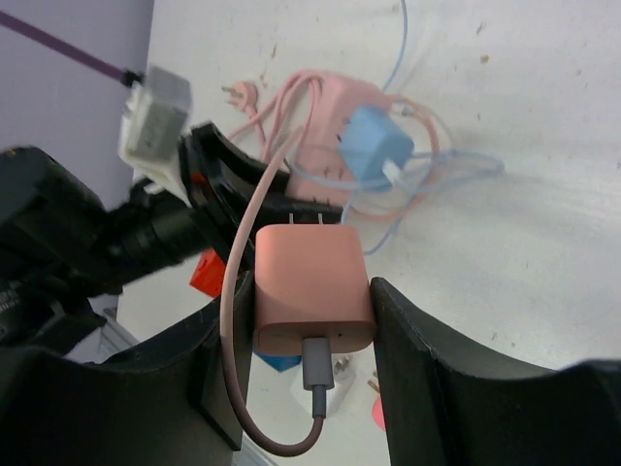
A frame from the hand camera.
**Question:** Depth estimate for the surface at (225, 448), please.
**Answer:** 0.095 metres.

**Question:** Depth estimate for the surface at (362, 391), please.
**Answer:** 0.398 metres.

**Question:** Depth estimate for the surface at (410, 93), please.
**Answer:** 0.357 metres.

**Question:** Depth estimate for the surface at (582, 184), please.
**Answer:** 0.277 metres.

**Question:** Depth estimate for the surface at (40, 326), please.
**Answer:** 0.254 metres.

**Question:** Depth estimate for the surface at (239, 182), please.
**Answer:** 0.254 metres.

